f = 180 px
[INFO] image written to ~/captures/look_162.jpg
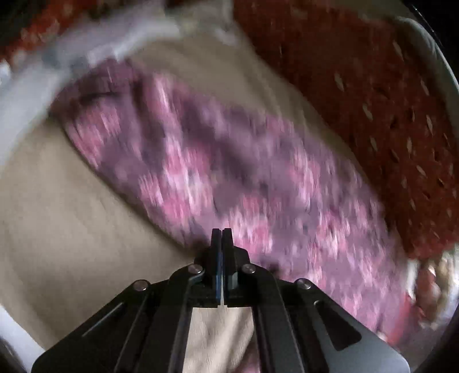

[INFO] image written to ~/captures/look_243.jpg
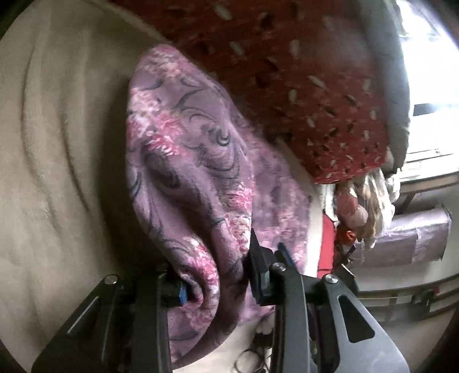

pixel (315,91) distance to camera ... 248 millimetres
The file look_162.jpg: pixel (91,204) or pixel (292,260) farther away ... pixel (292,260)
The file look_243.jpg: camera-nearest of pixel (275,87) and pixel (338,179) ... pixel (275,87)
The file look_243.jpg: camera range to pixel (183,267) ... 79 millimetres
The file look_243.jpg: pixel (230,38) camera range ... 189 millimetres
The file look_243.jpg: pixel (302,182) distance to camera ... 409 millimetres
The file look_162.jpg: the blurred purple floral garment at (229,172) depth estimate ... 164 millimetres
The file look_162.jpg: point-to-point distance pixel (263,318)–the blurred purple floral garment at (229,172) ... 131 millimetres
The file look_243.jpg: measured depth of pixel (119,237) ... 102 millimetres
